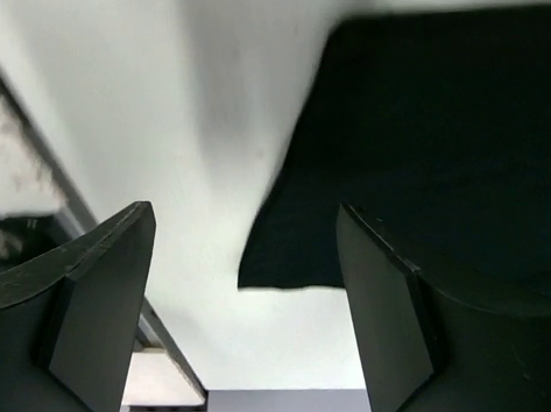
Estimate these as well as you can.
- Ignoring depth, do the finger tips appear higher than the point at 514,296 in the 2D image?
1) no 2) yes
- 2
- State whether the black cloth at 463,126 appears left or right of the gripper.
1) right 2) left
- 1
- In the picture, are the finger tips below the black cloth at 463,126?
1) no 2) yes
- 2
